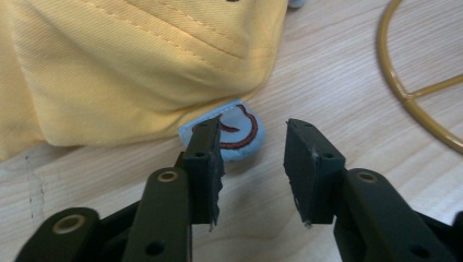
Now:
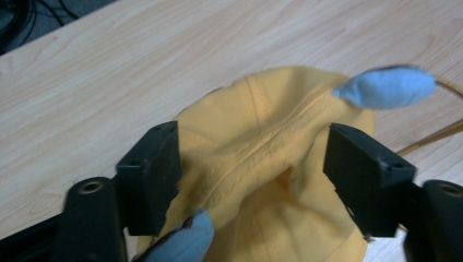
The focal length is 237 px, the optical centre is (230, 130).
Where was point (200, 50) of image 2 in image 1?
out of view
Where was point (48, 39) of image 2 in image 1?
out of view
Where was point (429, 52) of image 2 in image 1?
out of view
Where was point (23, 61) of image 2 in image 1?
out of view
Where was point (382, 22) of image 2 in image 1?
out of view
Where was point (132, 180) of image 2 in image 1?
on the gripper
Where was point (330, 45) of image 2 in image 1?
out of view
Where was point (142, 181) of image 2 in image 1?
on the gripper
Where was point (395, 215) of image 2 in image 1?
on the gripper
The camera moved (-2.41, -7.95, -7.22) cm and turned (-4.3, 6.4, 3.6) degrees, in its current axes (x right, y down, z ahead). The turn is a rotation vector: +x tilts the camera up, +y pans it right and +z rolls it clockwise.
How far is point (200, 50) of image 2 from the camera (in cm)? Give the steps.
In image 1: out of view, so can't triangulate
Depth ≈ 27.0 cm
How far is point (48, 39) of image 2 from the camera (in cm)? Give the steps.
In image 1: out of view, so can't triangulate
Depth ≈ 28.6 cm
